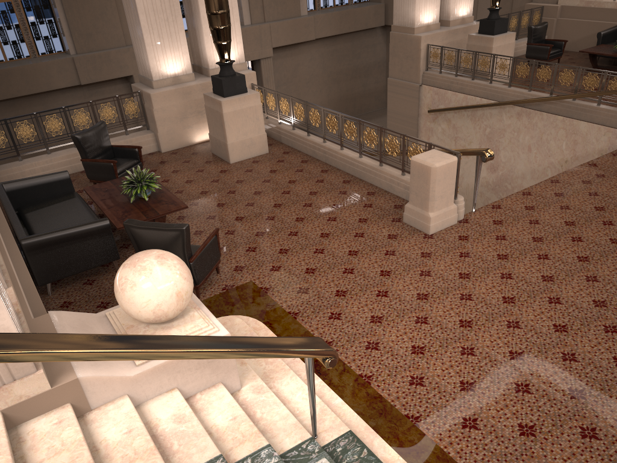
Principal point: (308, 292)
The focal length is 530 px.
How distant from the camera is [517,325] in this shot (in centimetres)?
462

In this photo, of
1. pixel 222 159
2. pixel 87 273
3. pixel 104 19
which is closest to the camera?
pixel 87 273

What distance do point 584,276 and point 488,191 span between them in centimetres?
633

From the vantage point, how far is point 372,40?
1902cm

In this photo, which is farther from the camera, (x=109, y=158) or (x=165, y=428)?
(x=109, y=158)

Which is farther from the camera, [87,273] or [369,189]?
[369,189]

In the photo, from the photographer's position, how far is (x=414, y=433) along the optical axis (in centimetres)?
373

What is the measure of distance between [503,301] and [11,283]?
4082 mm

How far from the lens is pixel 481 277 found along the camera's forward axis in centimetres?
527

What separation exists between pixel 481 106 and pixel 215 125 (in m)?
5.20

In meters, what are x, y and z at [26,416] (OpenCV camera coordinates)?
(-1.56, 0.69, 2.94)

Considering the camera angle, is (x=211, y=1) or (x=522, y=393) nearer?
(x=522, y=393)

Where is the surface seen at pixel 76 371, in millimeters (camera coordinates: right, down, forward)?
(-1340, 457, 3062)

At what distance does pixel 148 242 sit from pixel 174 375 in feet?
6.30

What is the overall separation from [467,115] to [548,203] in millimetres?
5031

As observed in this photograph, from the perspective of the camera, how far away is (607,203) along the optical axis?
6374 mm

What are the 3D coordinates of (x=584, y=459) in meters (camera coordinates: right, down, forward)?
(1.79, 1.09, 3.46)

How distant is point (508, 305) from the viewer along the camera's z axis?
486cm

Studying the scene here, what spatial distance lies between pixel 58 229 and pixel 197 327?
2.63 meters

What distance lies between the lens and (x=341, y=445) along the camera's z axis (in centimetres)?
350

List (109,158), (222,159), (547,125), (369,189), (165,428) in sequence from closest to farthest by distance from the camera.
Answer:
(165,428)
(369,189)
(109,158)
(222,159)
(547,125)

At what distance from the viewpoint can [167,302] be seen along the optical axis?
332 cm

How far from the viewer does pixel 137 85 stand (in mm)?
9105
